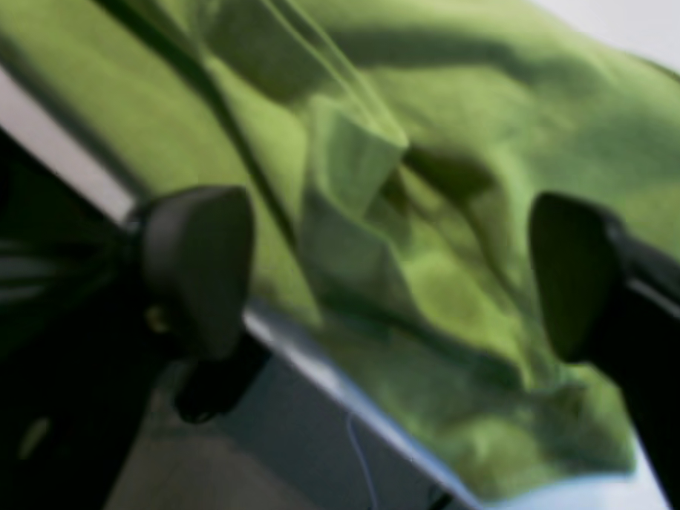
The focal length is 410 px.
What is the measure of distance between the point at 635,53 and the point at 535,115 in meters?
0.04

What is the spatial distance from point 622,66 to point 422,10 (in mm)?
78

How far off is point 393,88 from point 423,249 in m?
0.07

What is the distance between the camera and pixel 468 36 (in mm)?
148

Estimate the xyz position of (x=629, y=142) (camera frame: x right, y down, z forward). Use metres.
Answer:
(0.111, -0.043, 0.143)

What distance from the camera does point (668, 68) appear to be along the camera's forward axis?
139 millimetres

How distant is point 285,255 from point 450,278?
0.173 ft

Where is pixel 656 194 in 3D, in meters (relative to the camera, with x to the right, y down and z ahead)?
(0.120, -0.023, 0.141)

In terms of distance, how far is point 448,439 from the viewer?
0.440ft

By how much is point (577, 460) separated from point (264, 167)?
16.2 cm

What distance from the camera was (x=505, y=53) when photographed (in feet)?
0.48

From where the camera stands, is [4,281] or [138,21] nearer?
[138,21]

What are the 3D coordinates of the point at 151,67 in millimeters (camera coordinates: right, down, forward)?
(-62, -62, 142)

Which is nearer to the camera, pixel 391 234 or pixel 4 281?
pixel 391 234

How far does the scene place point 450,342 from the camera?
123mm

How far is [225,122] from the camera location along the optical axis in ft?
0.46

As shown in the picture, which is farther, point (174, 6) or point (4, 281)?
point (4, 281)

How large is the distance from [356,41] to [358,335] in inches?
4.35

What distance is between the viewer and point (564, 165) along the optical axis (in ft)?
0.43

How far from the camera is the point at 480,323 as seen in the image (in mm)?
123

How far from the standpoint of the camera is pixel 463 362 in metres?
0.12
